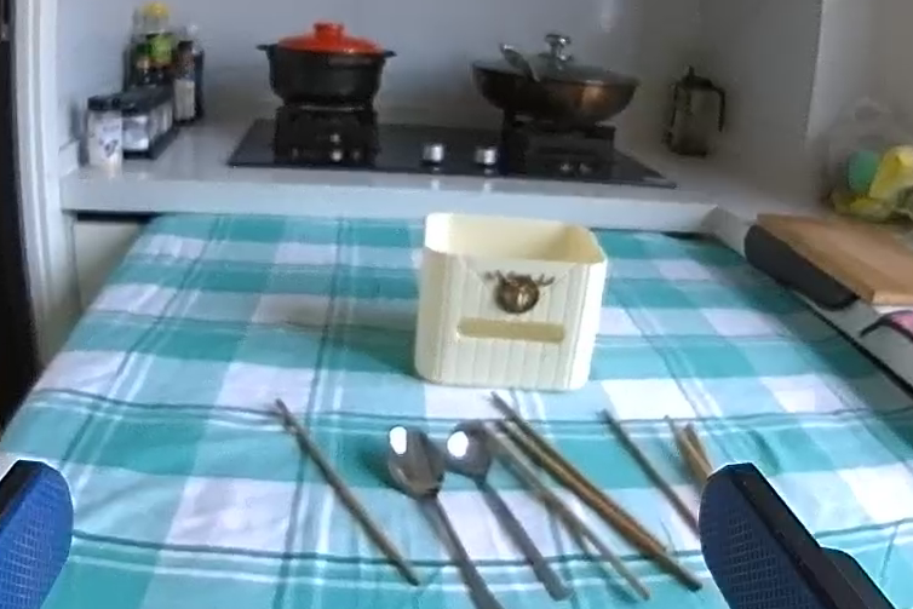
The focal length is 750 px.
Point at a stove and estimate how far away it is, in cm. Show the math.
Position in the image: (304, 133)
Edge pixels: (246, 134), (623, 153)
Apparent size = √((623 - 246)² + (153 - 134)²) = 377 px
Real size ≈ 71.4 cm
Depth = focal length · real size / apparent size = 750 · 71.4 / 377 = 142.0 cm
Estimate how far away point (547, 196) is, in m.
1.115
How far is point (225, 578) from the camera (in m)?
0.420
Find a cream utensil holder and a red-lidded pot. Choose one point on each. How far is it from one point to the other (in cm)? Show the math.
Cream utensil holder: pixel (512, 292), depth ≈ 63.7 cm
Red-lidded pot: pixel (325, 63), depth ≈ 126.7 cm
Offset in the image plane ≈ 42.2 cm
Depth offset = 126.7 - 63.7 = 63.0 cm
Distance = √(offset in the image plane² + depth offset²) = √(42.2² + 63.0²) = 75.8 cm
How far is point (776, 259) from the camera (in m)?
0.935
